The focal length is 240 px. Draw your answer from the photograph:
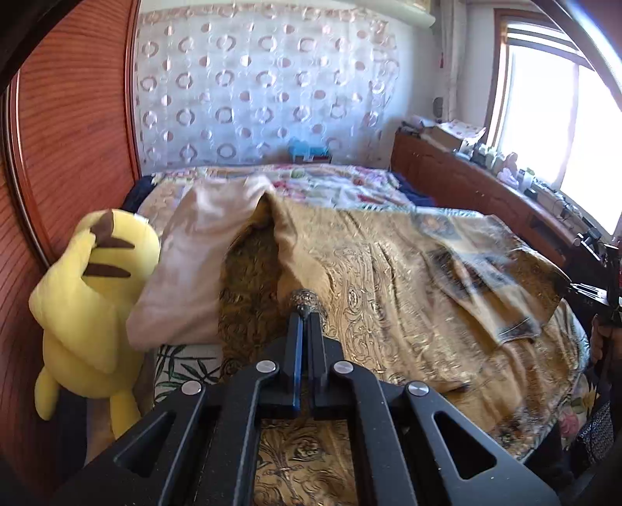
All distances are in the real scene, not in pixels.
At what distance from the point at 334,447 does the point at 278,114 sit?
1975 millimetres

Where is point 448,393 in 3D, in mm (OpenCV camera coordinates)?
(125, 114, 158)

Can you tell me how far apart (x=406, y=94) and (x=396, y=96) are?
4.96 inches

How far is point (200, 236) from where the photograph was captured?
26.2cm

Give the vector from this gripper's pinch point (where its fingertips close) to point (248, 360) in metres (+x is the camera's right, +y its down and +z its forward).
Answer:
(-0.042, 0.039, 0.037)

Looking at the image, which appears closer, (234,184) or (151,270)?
(234,184)

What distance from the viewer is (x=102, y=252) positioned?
301 millimetres

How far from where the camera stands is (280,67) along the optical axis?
136.4 cm

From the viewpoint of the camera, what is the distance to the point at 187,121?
1.448 m

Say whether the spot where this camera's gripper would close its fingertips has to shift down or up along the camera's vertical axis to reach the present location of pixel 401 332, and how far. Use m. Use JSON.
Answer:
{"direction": "down", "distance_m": 0.030}

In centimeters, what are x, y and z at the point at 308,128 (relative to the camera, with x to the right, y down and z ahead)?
(3.0, -108.3, 174.4)

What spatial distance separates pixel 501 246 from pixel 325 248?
365 mm

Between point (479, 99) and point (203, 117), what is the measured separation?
223.9 centimetres

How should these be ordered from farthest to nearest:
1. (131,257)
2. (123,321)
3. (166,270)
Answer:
1. (131,257)
2. (123,321)
3. (166,270)

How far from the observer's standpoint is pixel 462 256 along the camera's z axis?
11.87 inches

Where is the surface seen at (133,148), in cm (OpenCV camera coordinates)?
(-75.1, -49.6, 76.2)

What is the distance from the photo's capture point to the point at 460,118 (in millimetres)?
1506

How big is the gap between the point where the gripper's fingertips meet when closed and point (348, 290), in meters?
0.105

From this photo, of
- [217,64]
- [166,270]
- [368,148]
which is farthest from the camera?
[368,148]

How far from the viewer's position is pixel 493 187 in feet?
3.613

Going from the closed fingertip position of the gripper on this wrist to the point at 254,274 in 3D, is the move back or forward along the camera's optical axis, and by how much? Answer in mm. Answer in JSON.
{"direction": "forward", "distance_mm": 84}

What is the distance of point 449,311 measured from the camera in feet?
0.751

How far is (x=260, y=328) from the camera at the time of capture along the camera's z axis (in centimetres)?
18.0

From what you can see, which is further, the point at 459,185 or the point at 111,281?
the point at 459,185

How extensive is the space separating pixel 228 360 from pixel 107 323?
0.222 metres

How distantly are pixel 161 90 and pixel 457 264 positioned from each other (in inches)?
80.70

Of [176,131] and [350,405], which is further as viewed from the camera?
[176,131]
